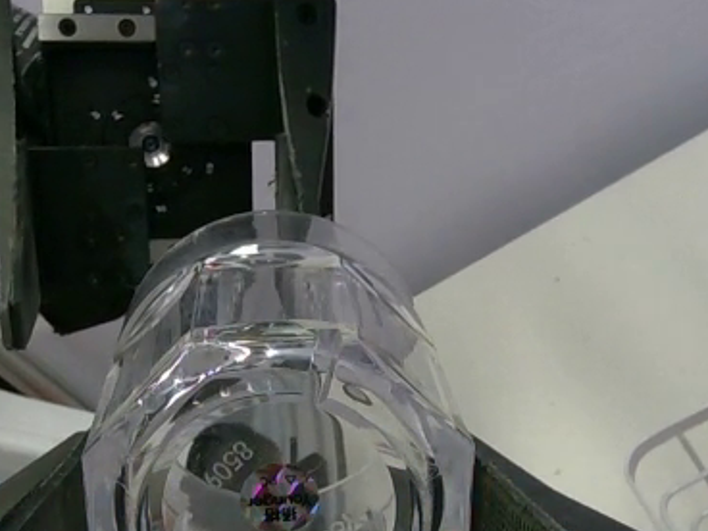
1. Give the depth of pixel (551, 262) relative to the camera.
0.703m
2. distance camera pixel (526, 391)
0.613m
3. What is the Euclidean distance between pixel (597, 83) and pixel (599, 124)?
0.041m
4. Compute the norm of the vector from pixel (249, 422) to pixel (680, 408).
0.482m
5. depth from camera for pixel (597, 83)
0.713m
6. How far is pixel (249, 422) from where the picture was taken?
0.113m
